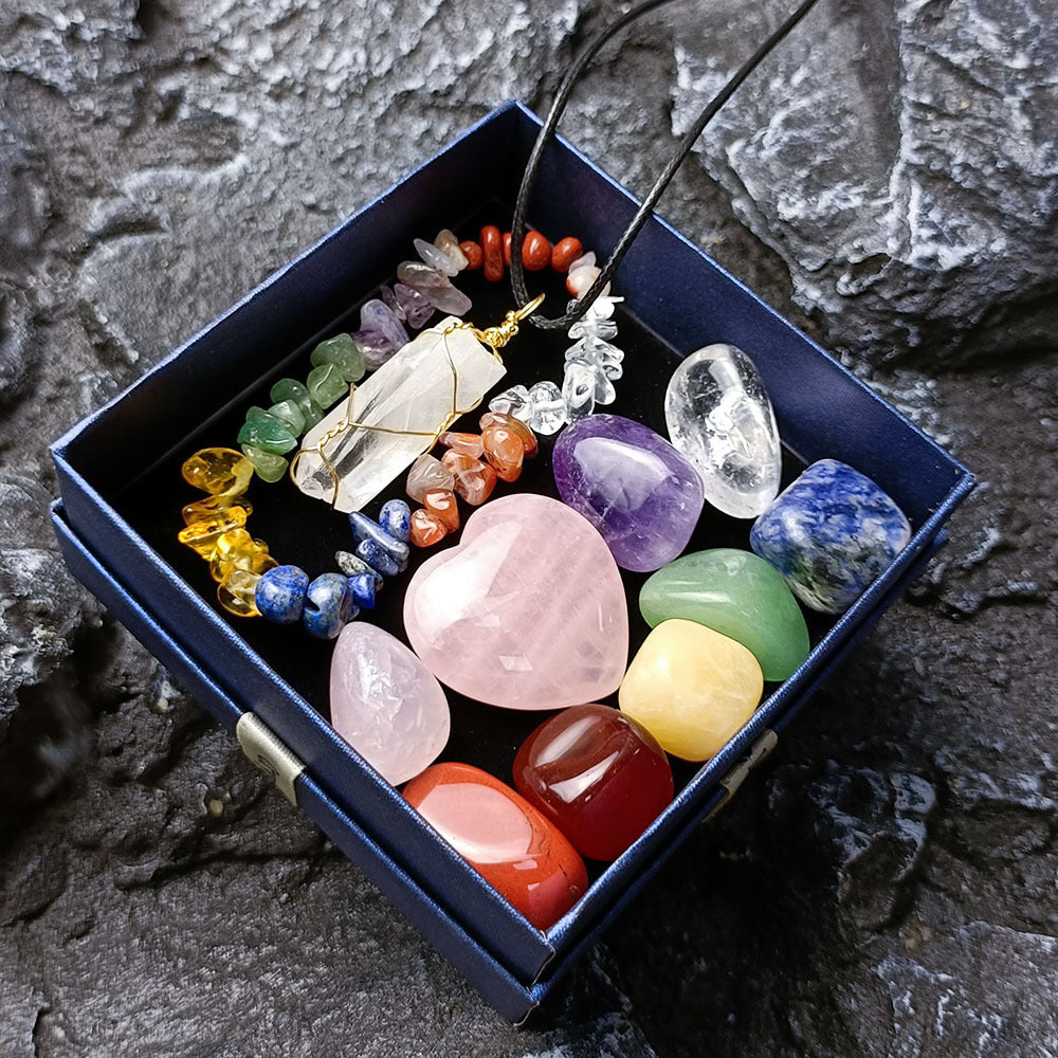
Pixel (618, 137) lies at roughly 12.7 inches from the camera.
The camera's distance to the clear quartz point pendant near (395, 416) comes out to 11.1 inches.
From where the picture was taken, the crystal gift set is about 10.6 inches away.
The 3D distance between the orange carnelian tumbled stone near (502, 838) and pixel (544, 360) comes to 3.0 inches.
